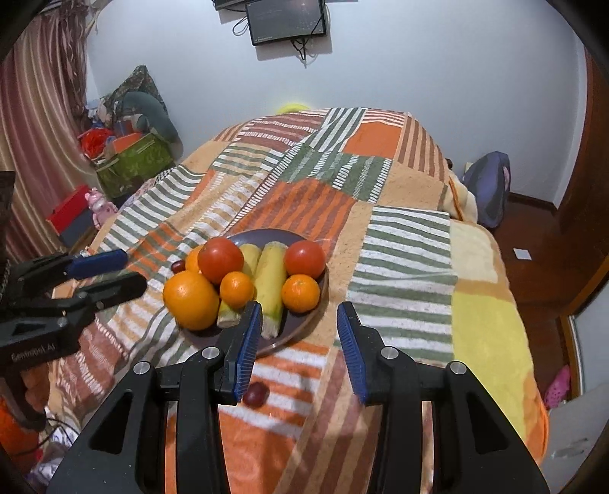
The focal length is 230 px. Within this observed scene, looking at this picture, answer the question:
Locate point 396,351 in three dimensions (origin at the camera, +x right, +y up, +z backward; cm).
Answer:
(3.7, -3.7, -7.6)

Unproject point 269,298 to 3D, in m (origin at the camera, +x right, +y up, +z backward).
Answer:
(-0.027, -0.045, -0.224)

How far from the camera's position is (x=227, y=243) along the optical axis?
0.235 metres

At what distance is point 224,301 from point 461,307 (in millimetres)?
268

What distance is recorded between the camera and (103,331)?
24.4 cm

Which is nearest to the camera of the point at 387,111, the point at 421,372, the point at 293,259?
the point at 421,372

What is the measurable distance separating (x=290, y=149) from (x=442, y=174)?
13.20 inches

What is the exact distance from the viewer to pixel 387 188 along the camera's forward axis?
413 mm

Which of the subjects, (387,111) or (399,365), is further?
(387,111)

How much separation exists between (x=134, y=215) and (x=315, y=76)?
116.4 centimetres

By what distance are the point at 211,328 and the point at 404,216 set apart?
0.308m

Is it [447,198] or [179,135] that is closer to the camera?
[447,198]

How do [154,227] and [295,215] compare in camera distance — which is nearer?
[295,215]

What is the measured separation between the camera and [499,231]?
1.000 metres

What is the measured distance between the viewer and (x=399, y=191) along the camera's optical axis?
16.15 inches

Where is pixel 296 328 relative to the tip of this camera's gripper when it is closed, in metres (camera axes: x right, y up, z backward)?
(-0.002, -0.037, -0.088)

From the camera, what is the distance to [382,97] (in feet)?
3.381

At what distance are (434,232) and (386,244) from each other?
8.5 cm

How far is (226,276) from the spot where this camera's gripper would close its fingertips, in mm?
114

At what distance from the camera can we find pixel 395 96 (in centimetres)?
100.3

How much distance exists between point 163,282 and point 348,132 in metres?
0.528

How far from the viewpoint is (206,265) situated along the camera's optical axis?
229 mm

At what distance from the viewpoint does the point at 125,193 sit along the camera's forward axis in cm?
128.1

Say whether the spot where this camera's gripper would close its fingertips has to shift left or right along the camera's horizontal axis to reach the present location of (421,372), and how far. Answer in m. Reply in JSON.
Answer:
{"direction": "right", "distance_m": 0.043}

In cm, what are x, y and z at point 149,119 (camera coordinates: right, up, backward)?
(-102.1, 91.2, -118.7)

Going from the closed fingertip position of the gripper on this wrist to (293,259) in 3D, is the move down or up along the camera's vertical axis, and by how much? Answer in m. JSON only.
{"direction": "up", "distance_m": 0.028}

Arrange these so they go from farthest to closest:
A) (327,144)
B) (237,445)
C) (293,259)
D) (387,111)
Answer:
(387,111) > (327,144) > (293,259) > (237,445)
